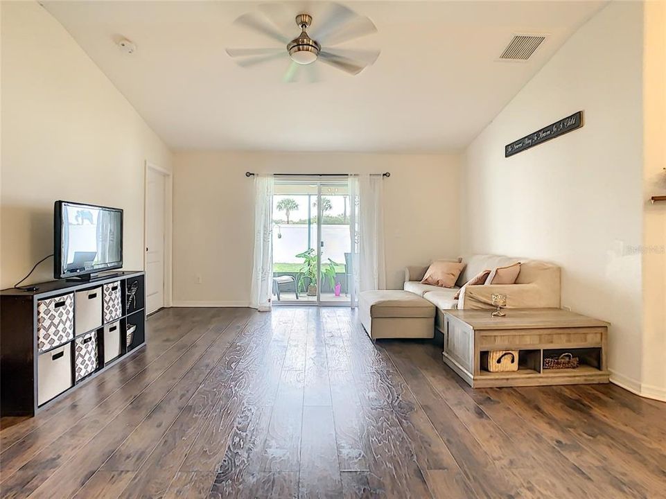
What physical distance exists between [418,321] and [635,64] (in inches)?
106

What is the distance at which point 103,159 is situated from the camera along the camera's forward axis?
3.96m

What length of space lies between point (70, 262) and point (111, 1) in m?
1.95

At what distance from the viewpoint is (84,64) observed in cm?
357

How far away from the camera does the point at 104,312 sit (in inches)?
124

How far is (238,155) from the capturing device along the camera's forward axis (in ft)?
19.6

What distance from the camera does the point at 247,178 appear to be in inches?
235

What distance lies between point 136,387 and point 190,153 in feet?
13.2

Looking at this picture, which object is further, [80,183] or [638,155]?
[80,183]

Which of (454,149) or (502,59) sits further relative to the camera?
(454,149)

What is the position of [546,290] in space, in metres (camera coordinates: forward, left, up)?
(3.55, -1.92, -0.36)

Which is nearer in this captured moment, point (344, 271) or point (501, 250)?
point (501, 250)

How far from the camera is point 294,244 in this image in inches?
241

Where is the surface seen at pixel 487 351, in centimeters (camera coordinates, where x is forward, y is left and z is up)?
(287, -112, -74)

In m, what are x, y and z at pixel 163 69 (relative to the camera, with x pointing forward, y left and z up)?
(3.87, 1.66, 1.76)

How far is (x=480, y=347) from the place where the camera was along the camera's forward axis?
112 inches

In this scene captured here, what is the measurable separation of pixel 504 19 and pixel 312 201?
3598 millimetres

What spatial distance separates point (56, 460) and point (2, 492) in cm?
25

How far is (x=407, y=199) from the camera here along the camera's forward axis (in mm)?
6051

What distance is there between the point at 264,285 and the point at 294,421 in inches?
143

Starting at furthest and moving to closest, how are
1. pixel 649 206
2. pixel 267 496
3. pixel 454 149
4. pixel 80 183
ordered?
pixel 454 149 → pixel 80 183 → pixel 649 206 → pixel 267 496

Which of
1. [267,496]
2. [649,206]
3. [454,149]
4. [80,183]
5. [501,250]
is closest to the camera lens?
[267,496]

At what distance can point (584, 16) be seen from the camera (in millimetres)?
3086
